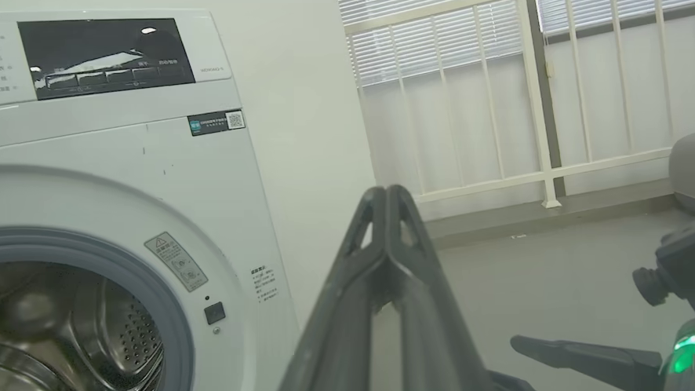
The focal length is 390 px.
[request] What's the as-the-crow-flies distance from the spot at pixel (649, 12) to the spot at pixel (398, 171)?
(A) 454 cm
(B) 139 cm
(C) 251 cm
(D) 77 cm
[reply] B
[request] How far from the camera would you say the spot at pixel (398, 171) is?
(A) 200 cm
(B) 47 cm
(C) 97 cm
(D) 415 cm
[reply] A
[request] How far apart are the spot at pixel (442, 165) and the spot at pixel (112, 32) in real space, point to point?
(A) 169 cm
(B) 108 cm
[reply] A
[request] Could you check if the spot at pixel (649, 12) is closer to the camera than 400 cm?
(A) Yes
(B) No
[reply] A
